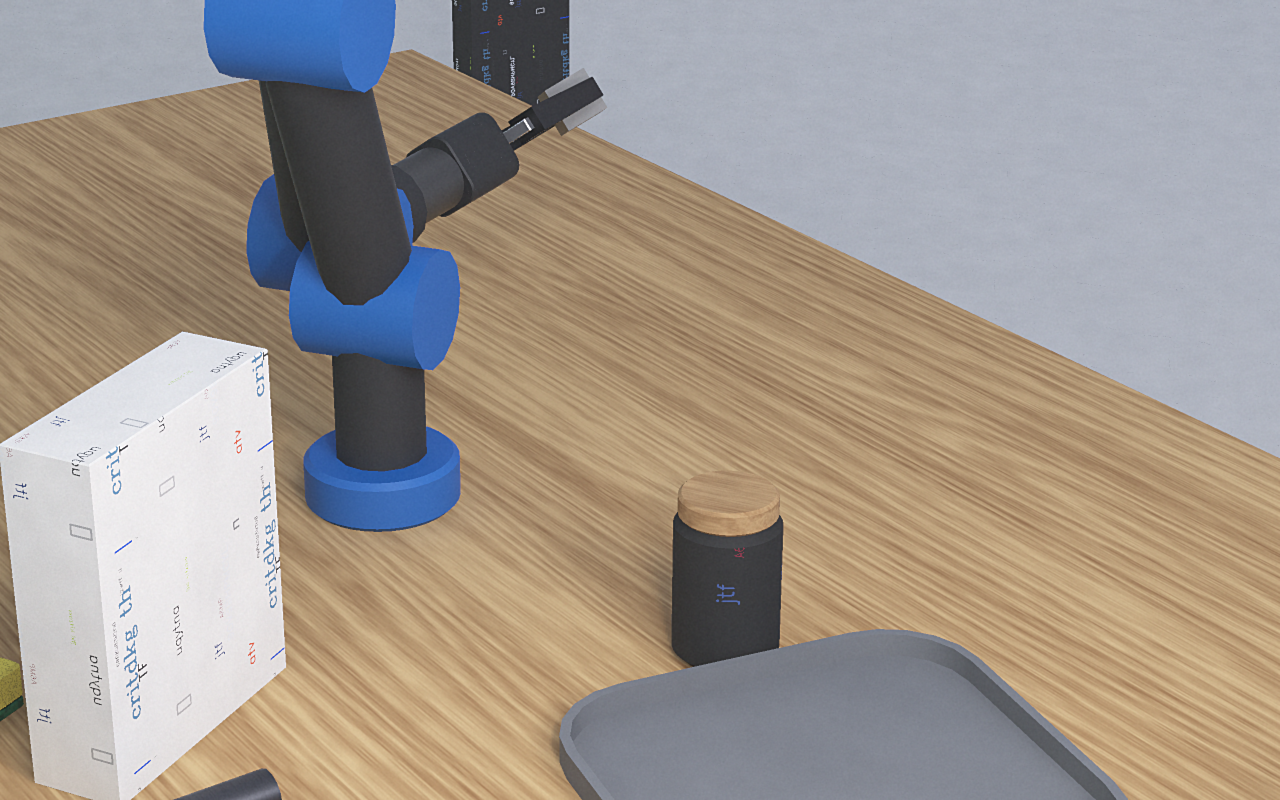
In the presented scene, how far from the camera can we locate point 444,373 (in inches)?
74.40

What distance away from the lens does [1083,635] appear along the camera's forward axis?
1.545 meters

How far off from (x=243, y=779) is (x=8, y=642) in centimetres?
25.2

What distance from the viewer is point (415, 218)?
1.731m

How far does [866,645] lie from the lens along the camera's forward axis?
151.1cm

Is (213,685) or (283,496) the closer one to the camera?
(213,685)

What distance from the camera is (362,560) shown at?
162.5 cm

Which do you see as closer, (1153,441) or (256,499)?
(256,499)

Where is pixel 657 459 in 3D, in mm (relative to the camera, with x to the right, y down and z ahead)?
(12, 41, 1761)

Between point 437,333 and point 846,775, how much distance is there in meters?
0.422

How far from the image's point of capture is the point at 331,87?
1477mm

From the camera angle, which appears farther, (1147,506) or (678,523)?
(1147,506)

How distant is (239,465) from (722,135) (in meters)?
3.034

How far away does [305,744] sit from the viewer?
1.429 metres

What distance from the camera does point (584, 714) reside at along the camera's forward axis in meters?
1.437

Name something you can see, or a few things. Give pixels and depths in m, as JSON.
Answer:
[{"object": "box", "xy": [145, 563], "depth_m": 1.347}]

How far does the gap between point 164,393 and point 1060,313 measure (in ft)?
8.110

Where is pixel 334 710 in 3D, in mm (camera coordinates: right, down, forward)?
(-174, 177, 1461)
